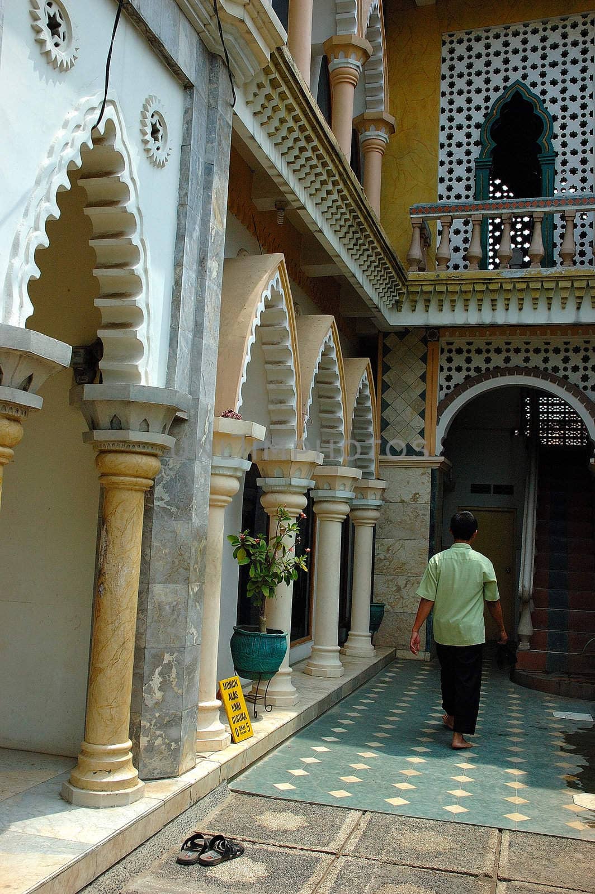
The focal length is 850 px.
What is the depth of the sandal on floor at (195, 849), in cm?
360.7
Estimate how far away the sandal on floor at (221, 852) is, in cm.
356.6
